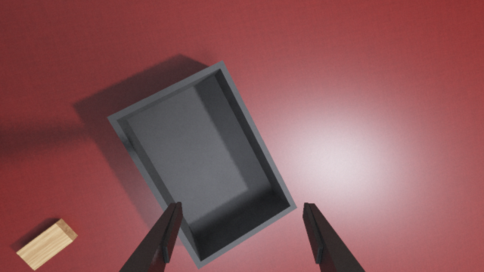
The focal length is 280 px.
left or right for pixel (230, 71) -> left
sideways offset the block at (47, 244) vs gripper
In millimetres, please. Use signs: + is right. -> -184
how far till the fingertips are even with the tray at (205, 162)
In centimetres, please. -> 13.9
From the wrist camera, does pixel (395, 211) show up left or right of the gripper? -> right
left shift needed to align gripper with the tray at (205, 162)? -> Yes
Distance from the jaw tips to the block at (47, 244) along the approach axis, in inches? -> 2.9
